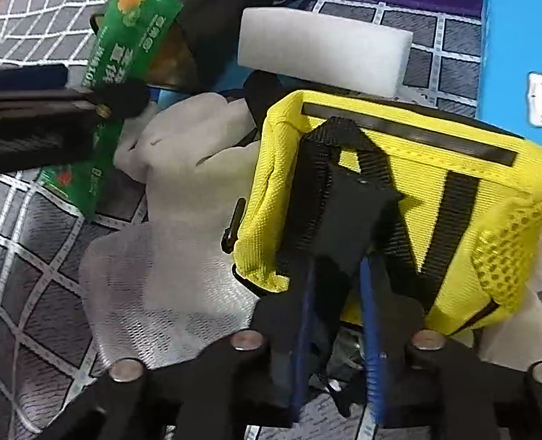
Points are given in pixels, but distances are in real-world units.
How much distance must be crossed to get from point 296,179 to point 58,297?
0.142 metres

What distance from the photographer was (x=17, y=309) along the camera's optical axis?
0.177m

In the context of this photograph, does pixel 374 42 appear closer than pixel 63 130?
No

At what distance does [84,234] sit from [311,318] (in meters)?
0.154

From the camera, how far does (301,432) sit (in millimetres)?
137

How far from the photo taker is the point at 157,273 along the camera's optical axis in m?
0.176

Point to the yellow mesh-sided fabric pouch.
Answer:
(418,214)

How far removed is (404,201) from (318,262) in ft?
0.108

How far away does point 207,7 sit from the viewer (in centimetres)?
19.6

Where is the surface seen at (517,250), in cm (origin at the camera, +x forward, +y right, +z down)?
(9.9, 7.1, 1.1)

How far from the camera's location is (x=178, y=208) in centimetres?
17.7

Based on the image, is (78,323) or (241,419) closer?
(241,419)

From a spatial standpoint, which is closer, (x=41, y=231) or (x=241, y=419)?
(x=241, y=419)

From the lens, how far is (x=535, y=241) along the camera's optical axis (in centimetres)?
9.9

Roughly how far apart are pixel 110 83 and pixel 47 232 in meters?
0.092

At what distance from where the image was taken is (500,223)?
0.098 meters

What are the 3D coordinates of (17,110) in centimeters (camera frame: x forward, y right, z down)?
(11.0, -8.8, -3.3)

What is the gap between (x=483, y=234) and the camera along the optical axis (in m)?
0.101
